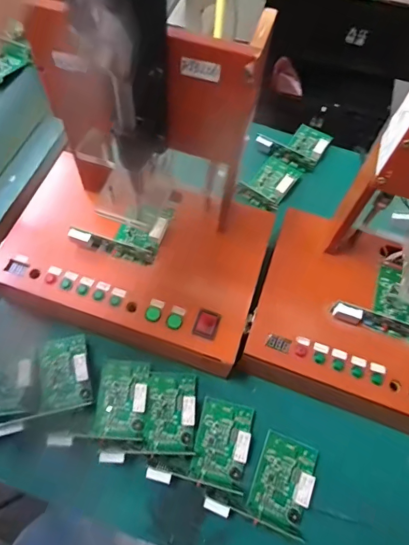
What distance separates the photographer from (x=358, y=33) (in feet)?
3.811

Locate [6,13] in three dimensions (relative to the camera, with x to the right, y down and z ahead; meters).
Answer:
(-0.086, -0.113, 0.165)

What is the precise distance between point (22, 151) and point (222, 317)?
0.384 m

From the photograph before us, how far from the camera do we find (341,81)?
123.5 cm

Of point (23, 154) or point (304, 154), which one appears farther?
point (304, 154)

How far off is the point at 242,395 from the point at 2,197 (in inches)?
16.08

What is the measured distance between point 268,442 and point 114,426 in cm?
17.2

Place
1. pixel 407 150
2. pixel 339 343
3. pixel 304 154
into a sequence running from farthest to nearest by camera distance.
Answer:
pixel 304 154, pixel 339 343, pixel 407 150

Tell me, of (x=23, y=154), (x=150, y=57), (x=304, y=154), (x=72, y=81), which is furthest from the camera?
(x=304, y=154)

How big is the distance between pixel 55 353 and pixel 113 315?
0.320ft

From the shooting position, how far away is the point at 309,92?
1.272 meters

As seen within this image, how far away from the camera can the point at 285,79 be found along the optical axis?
1.255m

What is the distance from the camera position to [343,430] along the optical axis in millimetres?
494

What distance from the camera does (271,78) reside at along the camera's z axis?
125.6cm

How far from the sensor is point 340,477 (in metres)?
0.480

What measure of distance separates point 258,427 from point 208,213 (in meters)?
0.261

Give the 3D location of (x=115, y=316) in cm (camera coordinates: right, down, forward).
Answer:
(-10.0, 4.8, 45.2)

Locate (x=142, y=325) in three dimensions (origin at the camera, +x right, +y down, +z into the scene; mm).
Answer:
(-68, 58, 448)

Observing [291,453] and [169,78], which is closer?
[169,78]

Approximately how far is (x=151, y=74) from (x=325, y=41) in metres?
1.124

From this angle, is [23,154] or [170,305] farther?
[23,154]

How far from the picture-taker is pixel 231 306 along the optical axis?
0.464 m

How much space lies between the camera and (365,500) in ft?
1.552
